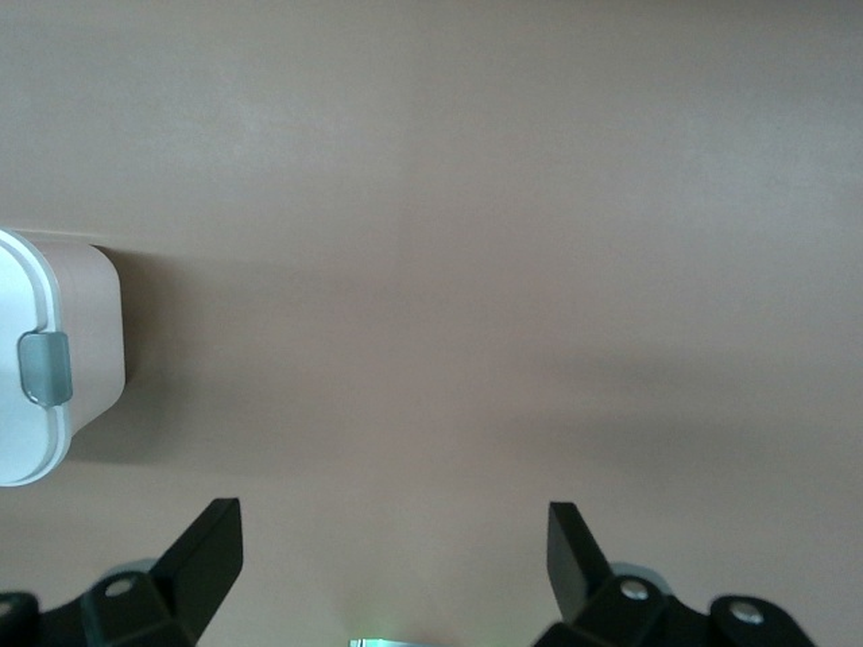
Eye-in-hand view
Relative to the end effector, the lid at pixel column 34, row 344 falls on the left.
In this image, the depth of the lid at pixel column 34, row 344 is roughly 439 mm.
